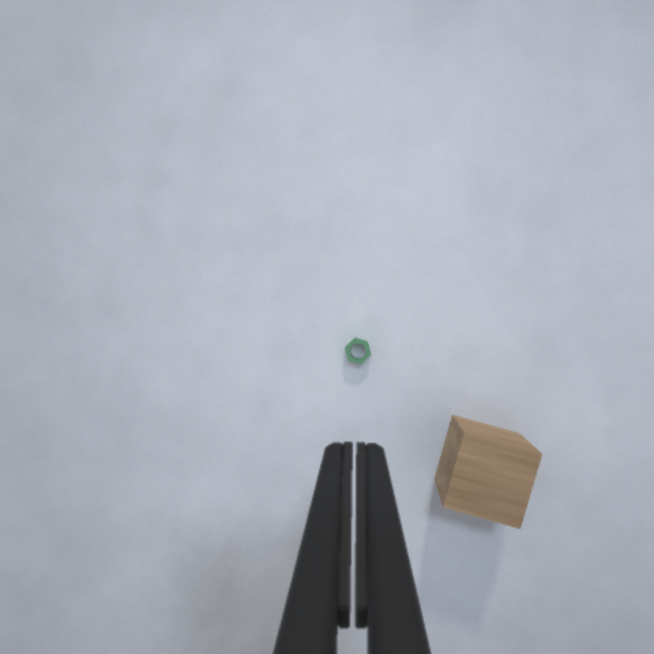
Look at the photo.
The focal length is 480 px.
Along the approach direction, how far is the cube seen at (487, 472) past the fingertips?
around 3.7 cm
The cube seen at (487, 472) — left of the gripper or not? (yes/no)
no
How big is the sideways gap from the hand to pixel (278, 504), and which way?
3.2 cm left
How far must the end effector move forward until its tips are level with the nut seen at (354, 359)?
around 7.7 cm
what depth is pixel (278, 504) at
around 20.4 cm
